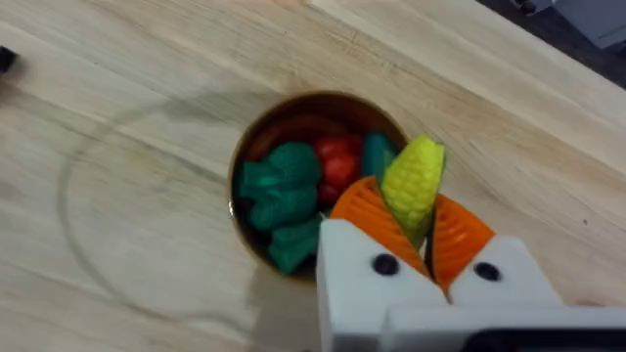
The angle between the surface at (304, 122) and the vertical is 64°.
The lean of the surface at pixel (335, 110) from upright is 17°.
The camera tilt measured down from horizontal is 79°.
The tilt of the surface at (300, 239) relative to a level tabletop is 29°.
